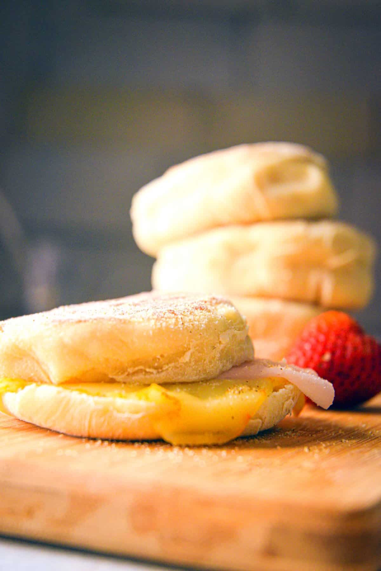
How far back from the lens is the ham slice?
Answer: 337 millimeters.
